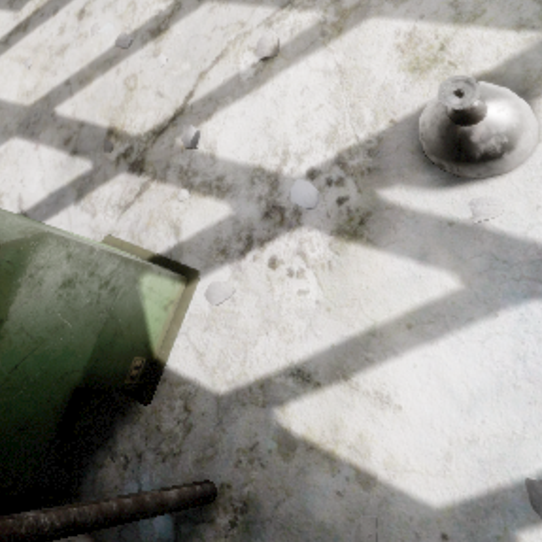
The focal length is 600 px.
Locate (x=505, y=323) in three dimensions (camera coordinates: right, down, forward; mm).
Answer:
(1116, 239, 2872)

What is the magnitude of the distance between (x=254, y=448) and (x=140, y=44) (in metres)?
3.00

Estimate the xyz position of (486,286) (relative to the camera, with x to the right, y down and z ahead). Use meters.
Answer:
(1.06, 0.06, 2.94)

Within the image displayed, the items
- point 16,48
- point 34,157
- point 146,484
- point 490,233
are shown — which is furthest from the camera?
point 16,48

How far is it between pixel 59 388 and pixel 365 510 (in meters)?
1.65

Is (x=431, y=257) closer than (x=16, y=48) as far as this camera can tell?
Yes

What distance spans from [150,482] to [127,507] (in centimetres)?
86

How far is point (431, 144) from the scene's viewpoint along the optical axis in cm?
304

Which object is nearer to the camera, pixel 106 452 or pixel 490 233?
pixel 490 233

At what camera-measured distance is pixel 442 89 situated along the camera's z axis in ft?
8.98

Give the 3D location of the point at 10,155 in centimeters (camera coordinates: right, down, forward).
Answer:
(-209, -95, 486)

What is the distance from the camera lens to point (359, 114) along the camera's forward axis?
345cm

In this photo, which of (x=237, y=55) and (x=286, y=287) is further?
(x=237, y=55)

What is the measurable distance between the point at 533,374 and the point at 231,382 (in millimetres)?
1604

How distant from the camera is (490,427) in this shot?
2.82m

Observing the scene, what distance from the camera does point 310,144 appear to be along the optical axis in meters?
3.57

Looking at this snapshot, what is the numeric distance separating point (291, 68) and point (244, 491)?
2.51 meters

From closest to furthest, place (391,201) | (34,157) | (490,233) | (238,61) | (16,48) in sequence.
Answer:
(490,233) < (391,201) < (238,61) < (34,157) < (16,48)

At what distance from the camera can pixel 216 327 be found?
11.9 feet

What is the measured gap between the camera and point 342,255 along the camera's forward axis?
3331mm

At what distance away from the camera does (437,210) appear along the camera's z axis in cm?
313

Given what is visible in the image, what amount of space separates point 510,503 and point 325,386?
3.31ft

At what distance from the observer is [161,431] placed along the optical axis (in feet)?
12.0
